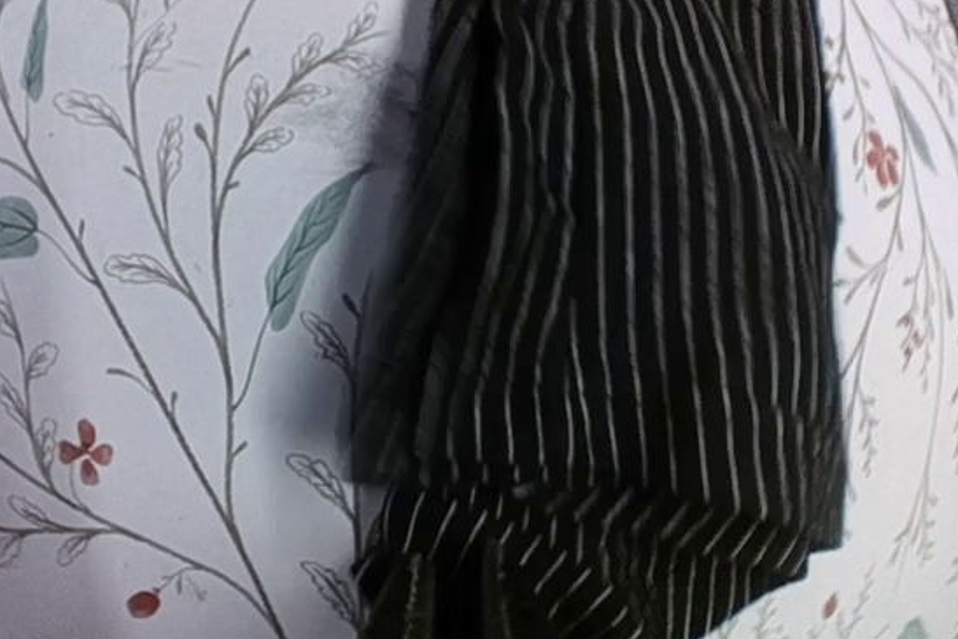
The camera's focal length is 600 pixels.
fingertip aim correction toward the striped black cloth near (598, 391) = Right by 1.0 inches; up by 0.8 inches.
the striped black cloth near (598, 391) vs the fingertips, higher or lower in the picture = Higher.
